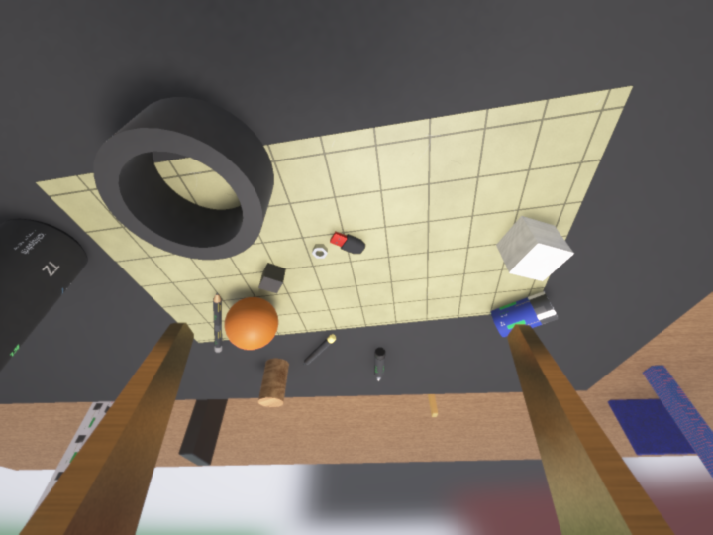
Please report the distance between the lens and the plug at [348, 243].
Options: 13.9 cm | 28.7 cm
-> 28.7 cm
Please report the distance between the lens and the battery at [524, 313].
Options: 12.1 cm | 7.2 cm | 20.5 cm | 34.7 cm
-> 34.7 cm
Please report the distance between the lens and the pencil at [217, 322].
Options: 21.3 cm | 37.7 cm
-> 37.7 cm
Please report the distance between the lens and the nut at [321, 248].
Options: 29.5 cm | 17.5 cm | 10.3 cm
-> 29.5 cm
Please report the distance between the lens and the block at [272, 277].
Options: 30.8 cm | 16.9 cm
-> 30.8 cm
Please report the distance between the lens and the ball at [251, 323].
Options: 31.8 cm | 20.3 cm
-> 31.8 cm
